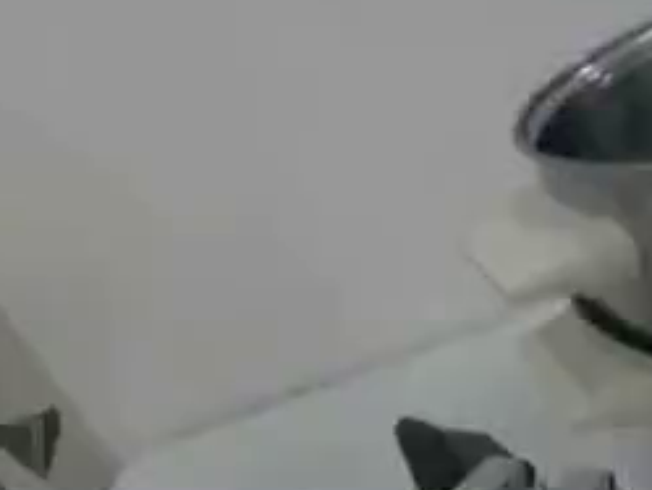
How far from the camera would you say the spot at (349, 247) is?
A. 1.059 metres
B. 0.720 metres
B
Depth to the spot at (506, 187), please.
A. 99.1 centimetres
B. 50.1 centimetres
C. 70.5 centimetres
C
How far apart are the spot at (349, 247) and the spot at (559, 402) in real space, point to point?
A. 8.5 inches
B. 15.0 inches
B
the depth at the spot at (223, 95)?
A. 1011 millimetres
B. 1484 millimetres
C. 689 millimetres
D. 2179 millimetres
C
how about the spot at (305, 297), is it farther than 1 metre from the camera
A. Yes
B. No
B
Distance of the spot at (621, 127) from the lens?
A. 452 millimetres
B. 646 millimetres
A
